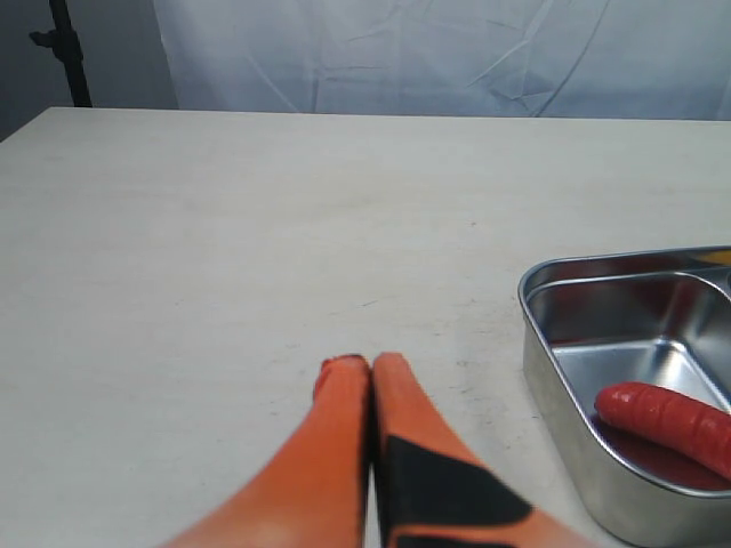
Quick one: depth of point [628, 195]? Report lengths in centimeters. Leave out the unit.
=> 51.2
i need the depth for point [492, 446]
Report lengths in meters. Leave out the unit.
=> 0.300
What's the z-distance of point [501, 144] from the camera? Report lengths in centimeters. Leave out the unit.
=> 60.0
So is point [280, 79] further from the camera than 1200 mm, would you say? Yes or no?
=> No
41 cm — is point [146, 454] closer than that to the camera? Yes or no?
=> Yes
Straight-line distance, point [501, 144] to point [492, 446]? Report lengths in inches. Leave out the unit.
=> 14.9
